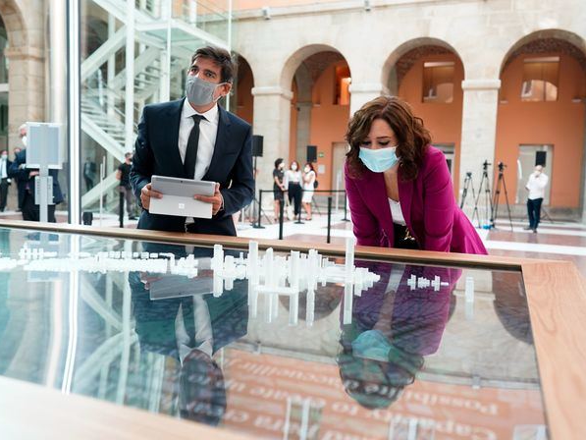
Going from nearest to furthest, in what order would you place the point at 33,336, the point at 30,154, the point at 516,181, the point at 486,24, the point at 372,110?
the point at 33,336 < the point at 372,110 < the point at 30,154 < the point at 486,24 < the point at 516,181

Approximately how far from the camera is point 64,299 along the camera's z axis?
1.17 m

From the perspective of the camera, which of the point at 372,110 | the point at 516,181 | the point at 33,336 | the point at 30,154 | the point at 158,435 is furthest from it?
the point at 516,181

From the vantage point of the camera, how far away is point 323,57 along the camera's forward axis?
65.9 feet

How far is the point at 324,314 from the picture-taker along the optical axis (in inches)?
44.8

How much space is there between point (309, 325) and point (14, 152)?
44.0ft

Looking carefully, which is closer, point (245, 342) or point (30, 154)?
point (245, 342)

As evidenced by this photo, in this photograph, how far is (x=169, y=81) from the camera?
12.3 m

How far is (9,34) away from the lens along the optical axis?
42.1 ft

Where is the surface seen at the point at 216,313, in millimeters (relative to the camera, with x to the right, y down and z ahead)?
(-158, 193, 1091)

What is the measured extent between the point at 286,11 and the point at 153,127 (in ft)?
48.2

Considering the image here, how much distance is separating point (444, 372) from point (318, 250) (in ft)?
4.16

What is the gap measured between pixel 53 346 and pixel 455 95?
19.8 m

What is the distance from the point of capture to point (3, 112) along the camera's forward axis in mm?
19003

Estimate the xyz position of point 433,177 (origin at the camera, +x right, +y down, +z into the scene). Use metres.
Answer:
(0.61, -0.19, 2.31)

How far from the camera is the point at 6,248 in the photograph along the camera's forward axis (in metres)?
1.96

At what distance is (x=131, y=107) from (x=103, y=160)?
1.37 m

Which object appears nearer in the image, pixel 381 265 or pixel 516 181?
pixel 381 265

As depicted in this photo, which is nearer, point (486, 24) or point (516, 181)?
point (486, 24)

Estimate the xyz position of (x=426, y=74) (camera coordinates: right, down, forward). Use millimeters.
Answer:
(4909, -5362, 19536)

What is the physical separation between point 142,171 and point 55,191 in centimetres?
465

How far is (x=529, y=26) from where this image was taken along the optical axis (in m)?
13.9

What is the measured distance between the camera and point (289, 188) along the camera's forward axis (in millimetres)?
12953
